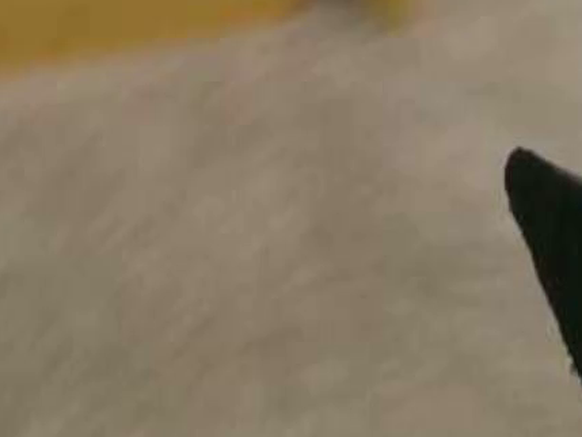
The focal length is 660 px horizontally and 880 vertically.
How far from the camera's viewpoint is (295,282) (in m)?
0.466

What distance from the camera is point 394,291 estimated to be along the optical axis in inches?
18.69

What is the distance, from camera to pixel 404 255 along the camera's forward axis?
0.495 meters

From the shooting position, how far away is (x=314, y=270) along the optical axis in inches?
18.71

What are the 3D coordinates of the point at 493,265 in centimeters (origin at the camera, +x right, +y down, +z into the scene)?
(14.3, 2.5, 50.3)

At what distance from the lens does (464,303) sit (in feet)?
1.568

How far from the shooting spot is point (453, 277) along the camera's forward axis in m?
0.490

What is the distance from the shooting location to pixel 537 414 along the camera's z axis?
1.424 feet

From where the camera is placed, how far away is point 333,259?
0.483 meters

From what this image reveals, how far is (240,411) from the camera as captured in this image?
0.402 meters
